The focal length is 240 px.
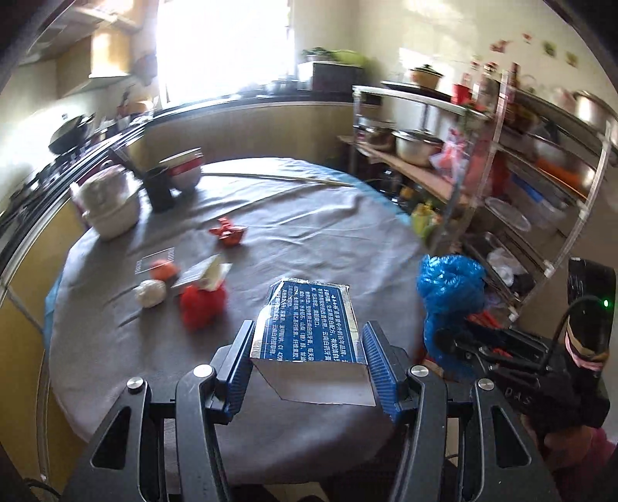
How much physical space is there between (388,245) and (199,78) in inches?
86.60

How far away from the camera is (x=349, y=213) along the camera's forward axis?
20.01 inches

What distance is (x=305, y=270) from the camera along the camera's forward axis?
0.38 metres

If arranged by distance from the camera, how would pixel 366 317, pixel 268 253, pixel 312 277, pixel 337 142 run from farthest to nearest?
pixel 337 142 → pixel 268 253 → pixel 312 277 → pixel 366 317

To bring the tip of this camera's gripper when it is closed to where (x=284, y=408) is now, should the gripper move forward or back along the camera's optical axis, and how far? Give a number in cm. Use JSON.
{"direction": "forward", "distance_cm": 9.8}

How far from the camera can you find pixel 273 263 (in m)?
0.39

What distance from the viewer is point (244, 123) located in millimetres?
1360

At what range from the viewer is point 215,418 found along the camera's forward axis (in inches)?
2.43

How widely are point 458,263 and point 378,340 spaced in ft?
0.41

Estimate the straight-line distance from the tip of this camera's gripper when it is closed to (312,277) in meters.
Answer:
0.24

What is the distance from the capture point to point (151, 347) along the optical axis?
0.874ft

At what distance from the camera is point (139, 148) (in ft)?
3.42

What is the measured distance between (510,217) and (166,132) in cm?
185.8

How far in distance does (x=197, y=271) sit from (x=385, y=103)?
1.83 meters

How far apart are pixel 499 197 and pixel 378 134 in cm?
59.2

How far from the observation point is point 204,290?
0.931 ft

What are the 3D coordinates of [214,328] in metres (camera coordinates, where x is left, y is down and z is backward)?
(0.129, 0.088, -0.298)

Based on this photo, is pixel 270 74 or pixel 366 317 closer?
pixel 366 317

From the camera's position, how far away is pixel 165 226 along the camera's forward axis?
0.47 metres

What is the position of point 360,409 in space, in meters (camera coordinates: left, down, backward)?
(-0.059, 0.163, -0.227)

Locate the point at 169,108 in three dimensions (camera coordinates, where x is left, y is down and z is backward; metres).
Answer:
(1.179, -1.322, -1.424)

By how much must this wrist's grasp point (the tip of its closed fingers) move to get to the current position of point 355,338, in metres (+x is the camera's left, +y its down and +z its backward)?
(-0.024, 0.002, 0.019)

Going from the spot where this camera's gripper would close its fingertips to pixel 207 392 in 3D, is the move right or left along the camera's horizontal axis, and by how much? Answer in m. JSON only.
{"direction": "left", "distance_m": 0.034}

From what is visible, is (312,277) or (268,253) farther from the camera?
(268,253)

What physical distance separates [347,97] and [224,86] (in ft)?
3.59

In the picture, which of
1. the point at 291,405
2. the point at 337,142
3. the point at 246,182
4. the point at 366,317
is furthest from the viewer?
the point at 337,142
